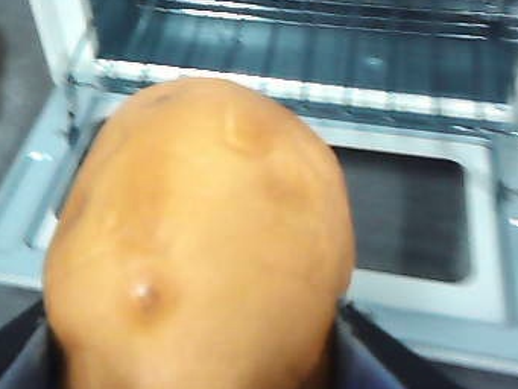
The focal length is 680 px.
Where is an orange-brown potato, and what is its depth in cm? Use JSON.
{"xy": [199, 262], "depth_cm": 10.5}
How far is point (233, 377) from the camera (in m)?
0.10
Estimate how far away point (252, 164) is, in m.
0.11
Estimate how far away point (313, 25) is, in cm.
49.7
